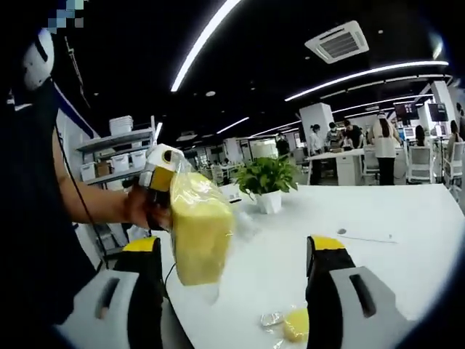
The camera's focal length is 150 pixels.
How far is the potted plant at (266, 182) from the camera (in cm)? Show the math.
Physical size ≈ 26.3 cm
Edges: (254, 194), (288, 161)
Size in the image = √((288 − 254)² + (194 − 161)²) = 47 px
Distance = focal length × physical size ÷ size in the image = 150 × 26.3 ÷ 47 = 83.9 cm
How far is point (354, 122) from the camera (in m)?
4.537
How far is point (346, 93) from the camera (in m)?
3.765
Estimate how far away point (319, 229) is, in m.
0.523
